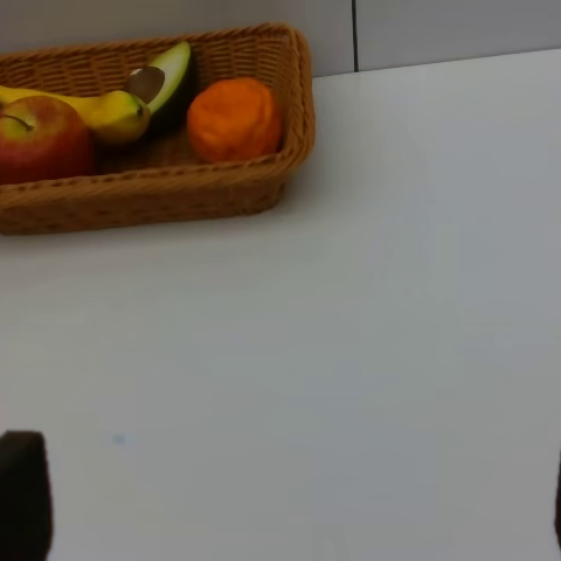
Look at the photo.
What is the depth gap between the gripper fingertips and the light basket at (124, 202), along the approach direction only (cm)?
Roughly 39.5 centimetres.
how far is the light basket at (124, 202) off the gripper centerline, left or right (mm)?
I'd say 119 millimetres left.
